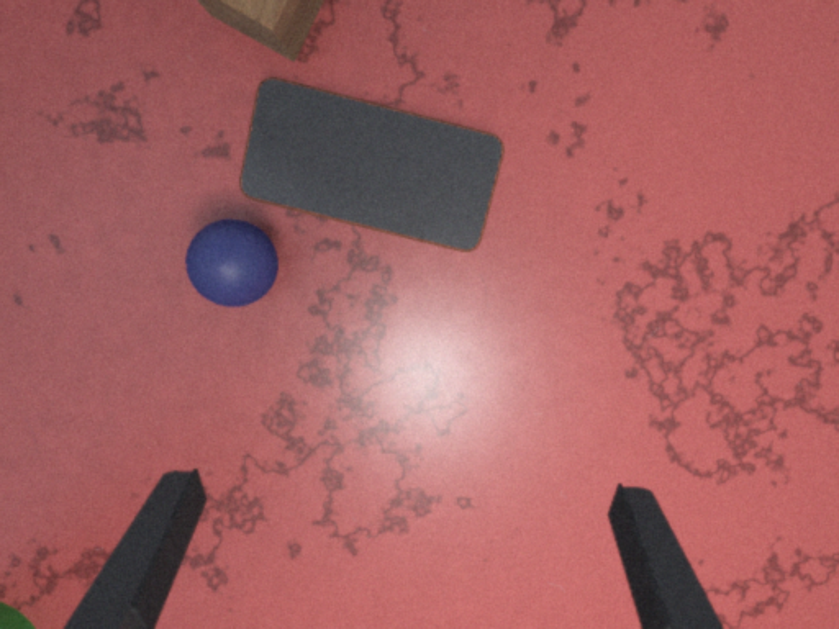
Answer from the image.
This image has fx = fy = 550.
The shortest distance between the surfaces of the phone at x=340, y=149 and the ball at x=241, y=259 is 17 mm.
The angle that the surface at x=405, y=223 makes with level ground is 0°.
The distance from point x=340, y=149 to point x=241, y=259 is 92 mm.
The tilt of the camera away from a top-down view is 8°.
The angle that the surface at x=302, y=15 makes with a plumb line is 0°.
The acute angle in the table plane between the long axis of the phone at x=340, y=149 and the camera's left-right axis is 14°.
